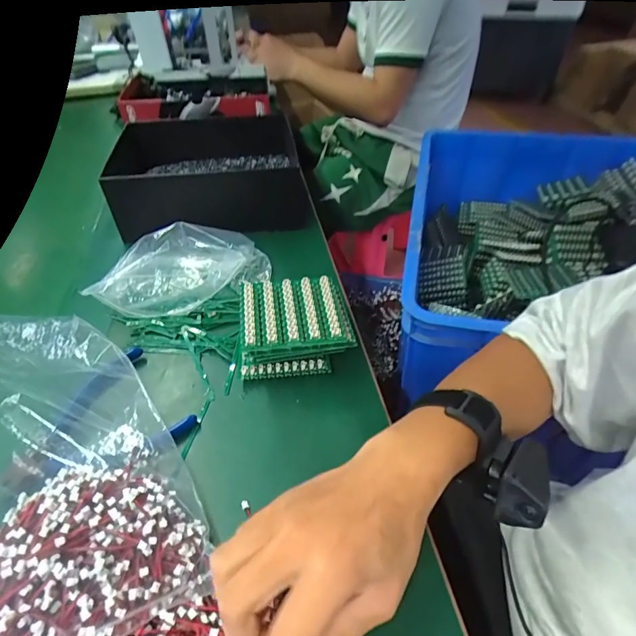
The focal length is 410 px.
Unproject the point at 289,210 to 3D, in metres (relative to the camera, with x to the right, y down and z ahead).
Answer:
(-0.036, -0.138, 0.525)

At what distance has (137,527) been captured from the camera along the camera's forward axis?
250mm

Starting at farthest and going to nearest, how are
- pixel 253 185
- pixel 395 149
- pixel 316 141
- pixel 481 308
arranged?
pixel 316 141 → pixel 395 149 → pixel 481 308 → pixel 253 185

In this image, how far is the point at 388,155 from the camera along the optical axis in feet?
3.430

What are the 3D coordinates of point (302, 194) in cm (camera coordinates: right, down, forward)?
(-2.1, -16.1, 53.1)

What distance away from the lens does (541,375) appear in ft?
1.109

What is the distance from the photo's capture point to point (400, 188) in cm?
108.9

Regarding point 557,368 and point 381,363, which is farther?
point 381,363

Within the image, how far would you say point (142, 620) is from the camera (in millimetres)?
223

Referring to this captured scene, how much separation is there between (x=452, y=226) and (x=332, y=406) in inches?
27.20

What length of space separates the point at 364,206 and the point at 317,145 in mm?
312

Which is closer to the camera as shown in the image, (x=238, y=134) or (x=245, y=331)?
(x=245, y=331)

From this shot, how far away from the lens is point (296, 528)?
20.7cm

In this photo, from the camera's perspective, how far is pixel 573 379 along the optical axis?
302 mm

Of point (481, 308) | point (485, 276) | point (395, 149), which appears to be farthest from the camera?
point (395, 149)

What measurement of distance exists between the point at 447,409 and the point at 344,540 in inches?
4.54

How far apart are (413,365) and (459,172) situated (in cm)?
60.9

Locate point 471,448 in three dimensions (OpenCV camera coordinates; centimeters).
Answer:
(9.9, 8.4, 26.4)

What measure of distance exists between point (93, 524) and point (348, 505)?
151 millimetres

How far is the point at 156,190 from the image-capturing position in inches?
19.34

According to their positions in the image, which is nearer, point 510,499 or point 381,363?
point 510,499

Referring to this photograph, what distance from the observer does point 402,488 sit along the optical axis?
23.0 cm

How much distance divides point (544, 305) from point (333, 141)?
0.932 metres
